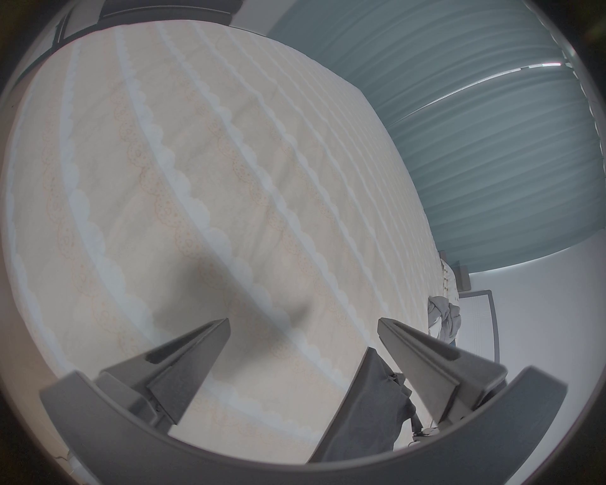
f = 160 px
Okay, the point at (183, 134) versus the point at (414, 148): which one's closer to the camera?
The point at (183, 134) is in front.
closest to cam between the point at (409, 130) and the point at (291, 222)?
The point at (291, 222) is nearer.
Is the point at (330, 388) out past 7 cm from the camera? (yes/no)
Yes
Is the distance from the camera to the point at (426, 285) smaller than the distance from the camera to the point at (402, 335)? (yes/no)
No
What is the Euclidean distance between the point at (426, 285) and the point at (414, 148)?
Around 115.8 cm.
